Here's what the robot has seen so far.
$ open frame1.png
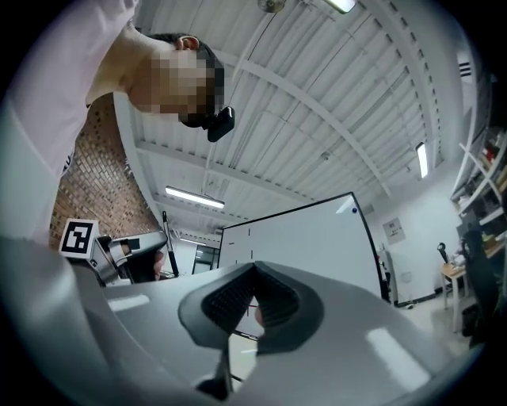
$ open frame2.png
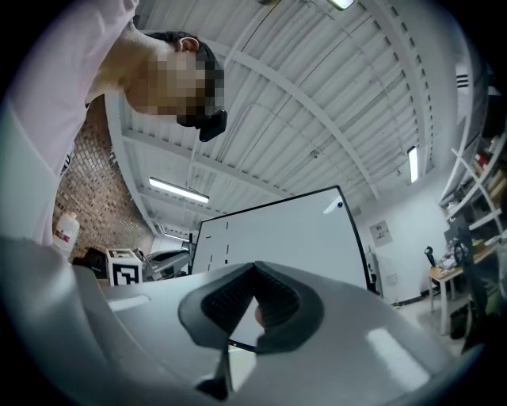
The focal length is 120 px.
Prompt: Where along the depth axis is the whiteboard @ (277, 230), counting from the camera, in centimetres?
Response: 72 cm

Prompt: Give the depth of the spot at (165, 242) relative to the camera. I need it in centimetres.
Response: 426 cm

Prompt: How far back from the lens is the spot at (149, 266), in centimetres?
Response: 20 cm

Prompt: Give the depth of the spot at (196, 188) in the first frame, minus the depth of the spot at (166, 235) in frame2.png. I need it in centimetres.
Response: -181 cm

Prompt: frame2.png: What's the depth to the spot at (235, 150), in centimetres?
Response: 181 cm

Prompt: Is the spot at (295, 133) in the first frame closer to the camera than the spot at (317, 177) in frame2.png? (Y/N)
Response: Y

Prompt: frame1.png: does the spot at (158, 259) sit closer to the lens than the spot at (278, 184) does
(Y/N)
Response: Y

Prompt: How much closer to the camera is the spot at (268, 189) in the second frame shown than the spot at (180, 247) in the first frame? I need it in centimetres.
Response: 183 cm

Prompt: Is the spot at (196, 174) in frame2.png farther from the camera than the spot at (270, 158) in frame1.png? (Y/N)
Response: Y

